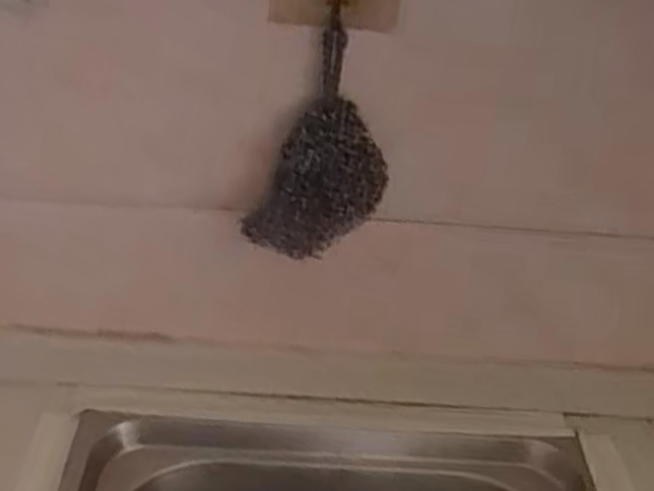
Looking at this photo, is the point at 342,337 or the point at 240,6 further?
the point at 342,337

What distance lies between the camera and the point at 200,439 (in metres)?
0.577

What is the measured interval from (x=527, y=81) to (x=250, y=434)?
0.326 metres

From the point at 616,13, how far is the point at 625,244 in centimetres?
24.5

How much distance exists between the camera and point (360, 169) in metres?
0.459

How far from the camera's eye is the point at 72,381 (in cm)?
59.4

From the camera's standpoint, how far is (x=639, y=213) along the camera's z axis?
21.45 inches

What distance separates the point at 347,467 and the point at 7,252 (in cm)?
29.8

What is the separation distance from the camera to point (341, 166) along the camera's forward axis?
0.460 meters

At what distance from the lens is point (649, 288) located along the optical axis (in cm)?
59.3

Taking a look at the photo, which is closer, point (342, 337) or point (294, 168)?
point (294, 168)

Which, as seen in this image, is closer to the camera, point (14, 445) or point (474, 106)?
point (474, 106)

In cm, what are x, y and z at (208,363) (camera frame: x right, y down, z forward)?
(-9.3, 9.2, 60.3)

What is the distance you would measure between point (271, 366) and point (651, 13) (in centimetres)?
37.4

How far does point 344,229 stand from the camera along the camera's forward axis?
478 millimetres

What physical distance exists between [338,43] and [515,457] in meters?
0.353

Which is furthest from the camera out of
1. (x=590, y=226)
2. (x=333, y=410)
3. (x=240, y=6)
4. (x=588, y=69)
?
(x=333, y=410)

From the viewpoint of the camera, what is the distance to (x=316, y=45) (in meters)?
0.447

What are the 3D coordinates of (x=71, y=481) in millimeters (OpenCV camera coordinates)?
(-194, 179, 581)

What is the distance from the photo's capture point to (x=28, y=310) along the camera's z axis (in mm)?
569

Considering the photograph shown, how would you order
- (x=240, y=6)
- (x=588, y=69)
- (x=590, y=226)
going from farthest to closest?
(x=590, y=226) → (x=240, y=6) → (x=588, y=69)

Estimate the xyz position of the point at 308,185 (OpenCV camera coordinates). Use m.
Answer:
(-0.011, -0.035, 0.460)

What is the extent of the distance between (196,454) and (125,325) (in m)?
0.111
